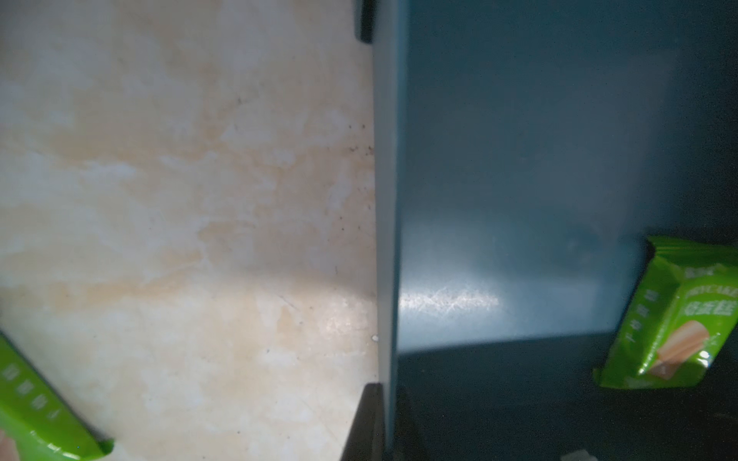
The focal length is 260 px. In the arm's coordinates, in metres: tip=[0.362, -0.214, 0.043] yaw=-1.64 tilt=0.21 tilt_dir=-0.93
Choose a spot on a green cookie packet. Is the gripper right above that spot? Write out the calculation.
Green cookie packet: pixel (670, 304)
Where the gripper would land: (362, 327)
Gap right in the picture ≈ 0.134 m
Gap up in the picture ≈ 0.014 m
Picture right, in the arm's axes = (cos(yaw), sin(yaw)) = (cos(-1.64), sin(-1.64)) = (-0.069, -0.998)
Picture up, in the arm's axes = (-sin(yaw), cos(yaw)) = (0.998, -0.069)
Move = gap right × picture right + gap up × picture up = 0.134 × (-0.069, -0.998) + 0.014 × (0.998, -0.069) = (0.005, -0.135) m
New position = tip + move = (0.362, -0.214) + (0.005, -0.135) = (0.367, -0.349) m
Length of the move = √(0.005² + (-0.135)²) = 0.135 m
Lined up (within 0.02 m)? 0.135 ≥ 0.02, so no
